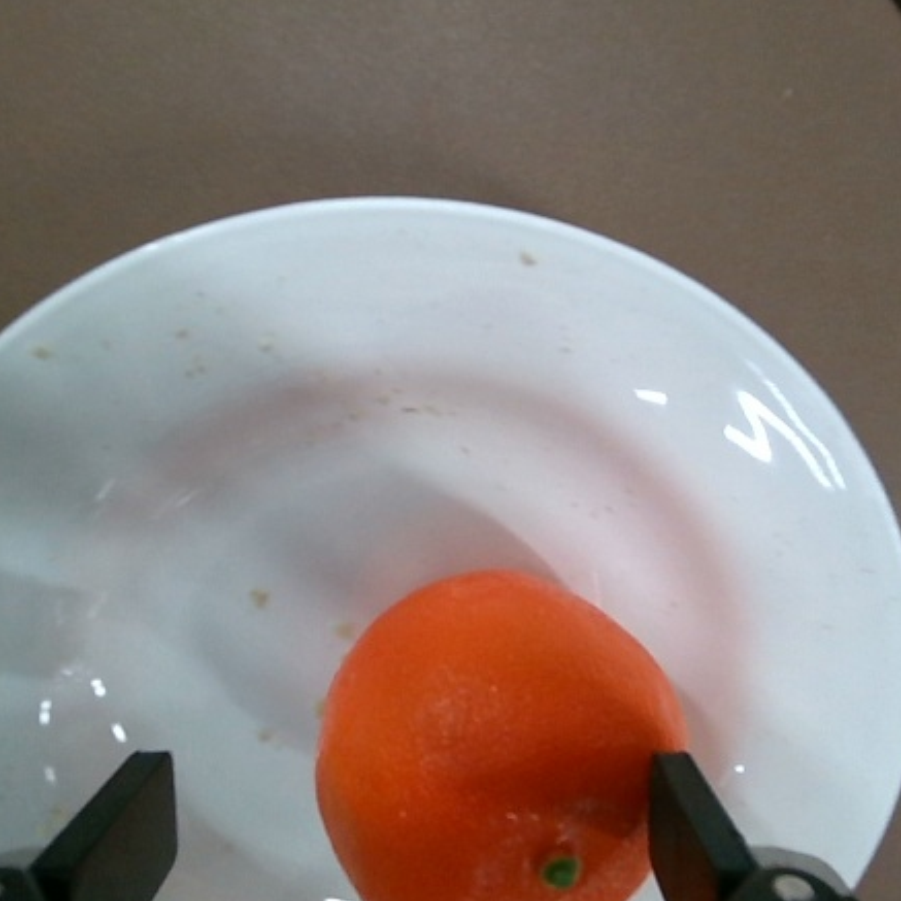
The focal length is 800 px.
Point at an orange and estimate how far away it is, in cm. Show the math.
Position in the image: (497, 759)
Edge pixels: (318, 760), (652, 760)
Size in pixels = 652 - 318 = 334 px
Physical size ≈ 6.1 cm
Depth = focal length * physical size / size in pixels = 800 * 6.1 / 334 = 14.6 cm
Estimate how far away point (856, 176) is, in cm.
17.5
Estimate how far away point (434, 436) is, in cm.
17.5
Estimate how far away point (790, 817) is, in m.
0.177
